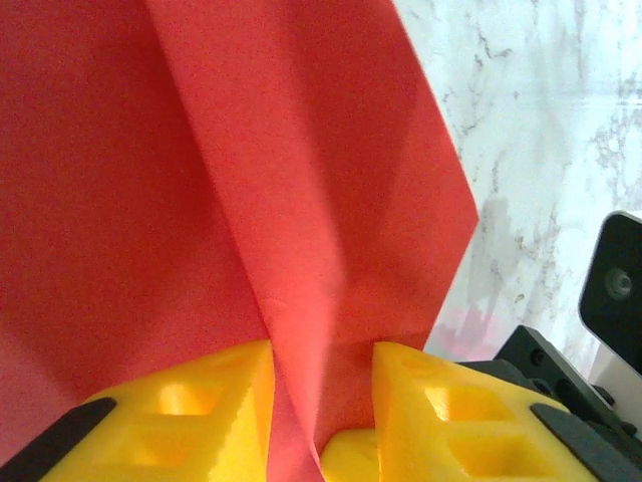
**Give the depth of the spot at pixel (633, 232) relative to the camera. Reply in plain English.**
11.0 centimeters from the camera.

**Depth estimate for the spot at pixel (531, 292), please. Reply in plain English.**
About 25.7 centimeters.

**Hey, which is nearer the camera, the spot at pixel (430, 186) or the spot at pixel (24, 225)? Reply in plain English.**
Pretty sure it's the spot at pixel (24, 225).

